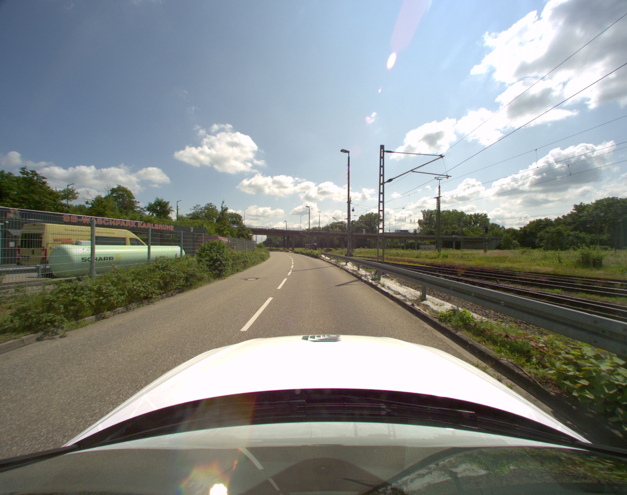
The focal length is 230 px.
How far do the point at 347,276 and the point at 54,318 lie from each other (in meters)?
9.80

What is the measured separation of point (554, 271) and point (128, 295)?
2300 cm

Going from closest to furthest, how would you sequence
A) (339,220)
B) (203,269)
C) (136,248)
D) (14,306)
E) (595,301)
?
(14,306) < (595,301) < (203,269) < (136,248) < (339,220)

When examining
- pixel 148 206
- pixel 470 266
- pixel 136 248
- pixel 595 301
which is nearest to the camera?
pixel 595 301

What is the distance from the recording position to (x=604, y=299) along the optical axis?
25.0 ft

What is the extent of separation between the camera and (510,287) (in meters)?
9.50

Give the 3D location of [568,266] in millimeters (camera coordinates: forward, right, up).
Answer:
(17532, 18755, -1485)

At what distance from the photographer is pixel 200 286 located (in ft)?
31.0

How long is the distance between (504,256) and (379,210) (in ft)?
83.8

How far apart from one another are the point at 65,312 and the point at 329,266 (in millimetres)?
14937

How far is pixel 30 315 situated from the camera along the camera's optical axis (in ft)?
14.2

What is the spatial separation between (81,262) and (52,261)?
32.7 inches

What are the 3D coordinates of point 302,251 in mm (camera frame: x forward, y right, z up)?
(49517, -3272, -1199)

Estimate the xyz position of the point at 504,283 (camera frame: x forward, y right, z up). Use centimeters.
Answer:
(1141, 906, -178)

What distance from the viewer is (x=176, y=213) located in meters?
64.2

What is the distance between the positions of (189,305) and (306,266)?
1288 cm

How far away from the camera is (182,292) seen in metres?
8.36

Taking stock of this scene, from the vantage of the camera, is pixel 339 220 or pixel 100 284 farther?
pixel 339 220

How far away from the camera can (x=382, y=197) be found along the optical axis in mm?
13241

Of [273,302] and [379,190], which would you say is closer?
[273,302]

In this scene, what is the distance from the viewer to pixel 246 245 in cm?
2563

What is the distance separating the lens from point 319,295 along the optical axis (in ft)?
24.0

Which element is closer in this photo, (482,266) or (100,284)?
(100,284)
